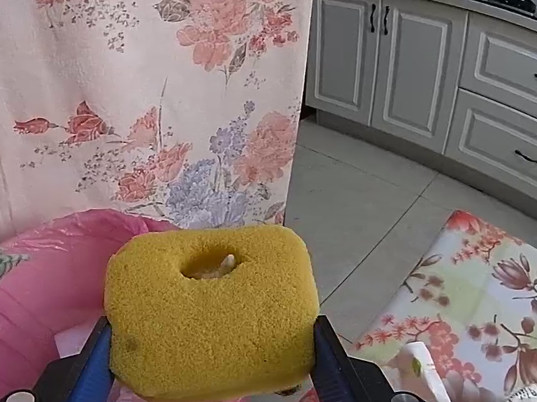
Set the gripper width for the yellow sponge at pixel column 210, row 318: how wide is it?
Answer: 6.1 cm.
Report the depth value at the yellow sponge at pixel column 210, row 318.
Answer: 11.1 cm.
